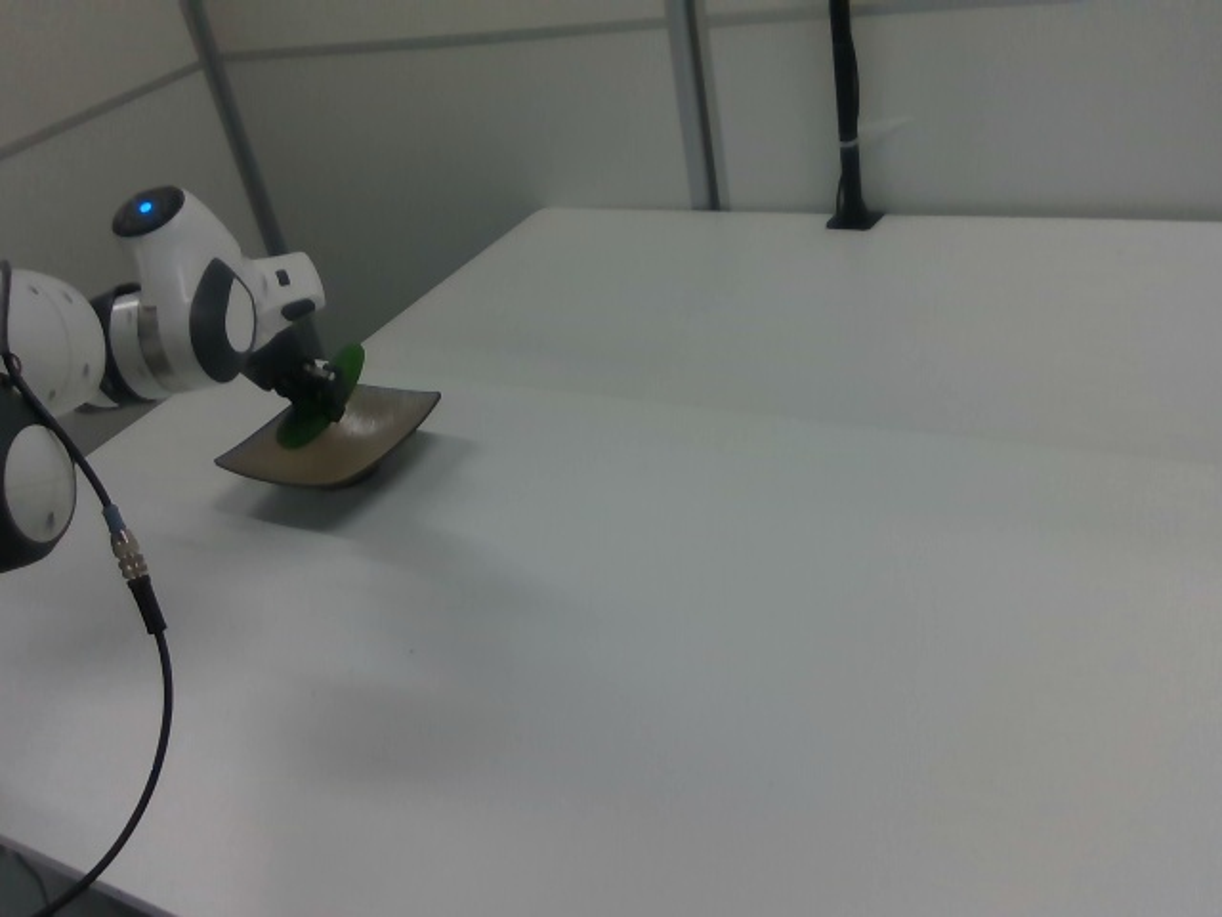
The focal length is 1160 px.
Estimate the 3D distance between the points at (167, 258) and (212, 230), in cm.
5.9
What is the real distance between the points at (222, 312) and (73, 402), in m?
0.23
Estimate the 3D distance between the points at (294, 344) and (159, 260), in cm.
21.2
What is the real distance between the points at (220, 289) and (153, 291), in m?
0.06
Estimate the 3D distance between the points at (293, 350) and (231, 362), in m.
0.17
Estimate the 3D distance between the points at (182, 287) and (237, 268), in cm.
8.7
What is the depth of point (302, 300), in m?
1.15
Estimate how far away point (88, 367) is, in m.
0.81
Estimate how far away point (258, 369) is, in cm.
119.5
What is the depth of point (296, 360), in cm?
121.5
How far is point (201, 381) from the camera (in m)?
1.03
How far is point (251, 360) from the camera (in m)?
1.18
